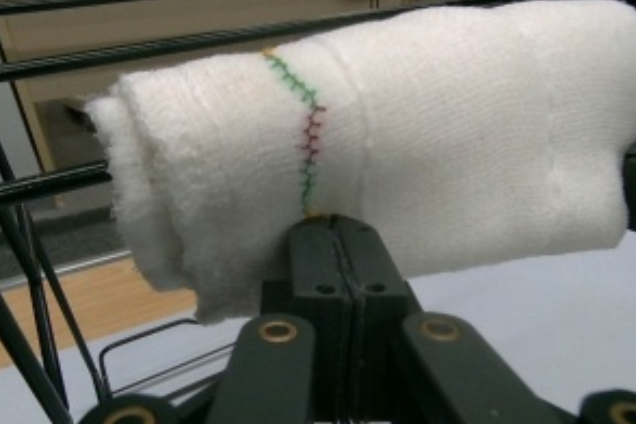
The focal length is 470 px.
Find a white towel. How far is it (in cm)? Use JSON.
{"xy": [440, 122], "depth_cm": 11.2}
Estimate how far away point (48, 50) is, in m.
1.17
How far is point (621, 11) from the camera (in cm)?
12.3
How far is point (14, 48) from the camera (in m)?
1.13
